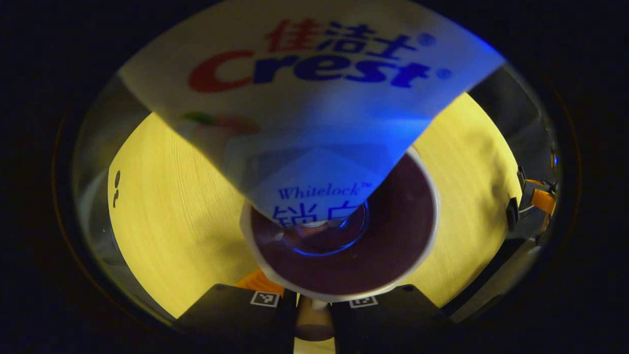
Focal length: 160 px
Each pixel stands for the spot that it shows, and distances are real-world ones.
distant one of the point at x=436, y=253, the point at x=453, y=180 - The point at x=453, y=180
est. distance the point at x=453, y=180 to the point at x=436, y=253 - 0.123 meters
the point at x=198, y=155–the point at x=198, y=256 distance - 0.155 meters
the point at x=210, y=273 depth from viewpoint - 0.139 meters
the point at x=439, y=141 camera distance - 0.192 meters
